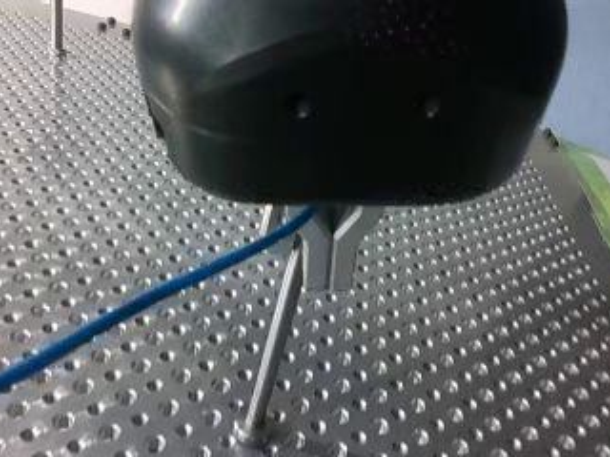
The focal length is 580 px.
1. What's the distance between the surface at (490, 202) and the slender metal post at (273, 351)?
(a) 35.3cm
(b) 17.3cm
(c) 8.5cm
a
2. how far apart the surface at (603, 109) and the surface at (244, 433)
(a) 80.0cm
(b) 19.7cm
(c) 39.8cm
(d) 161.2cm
a
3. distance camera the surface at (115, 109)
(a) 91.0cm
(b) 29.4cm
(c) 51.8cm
c
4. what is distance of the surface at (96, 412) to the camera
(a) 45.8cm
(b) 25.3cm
b
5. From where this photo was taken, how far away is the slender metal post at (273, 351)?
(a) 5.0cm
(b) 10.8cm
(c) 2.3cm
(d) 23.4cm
d
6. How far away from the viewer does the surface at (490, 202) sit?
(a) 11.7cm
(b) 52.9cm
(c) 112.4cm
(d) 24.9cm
b
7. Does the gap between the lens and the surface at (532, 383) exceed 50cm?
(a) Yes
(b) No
b
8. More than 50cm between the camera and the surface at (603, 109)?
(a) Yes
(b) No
a
